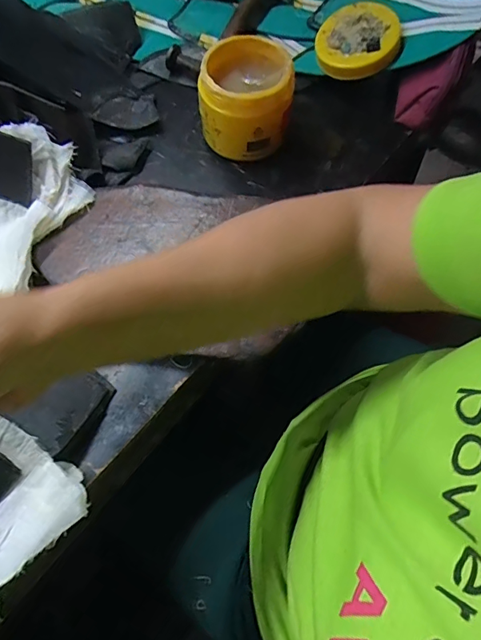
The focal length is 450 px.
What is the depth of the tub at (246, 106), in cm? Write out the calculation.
Opposite edges: (245, 34), (245, 161)
True span: about 13.4 cm
Apparent span = 161 - 34 = 127 px
Depth = focal length * true span / apparent span = 450 * 13.4 / 127 = 47.5 cm
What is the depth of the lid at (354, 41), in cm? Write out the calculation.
Opposite edges: (314, 42), (401, 42)
True span: about 10.0 cm
Apparent span = 401 - 314 = 87 px
Depth = focal length * true span / apparent span = 450 * 10.0 / 87 = 51.7 cm
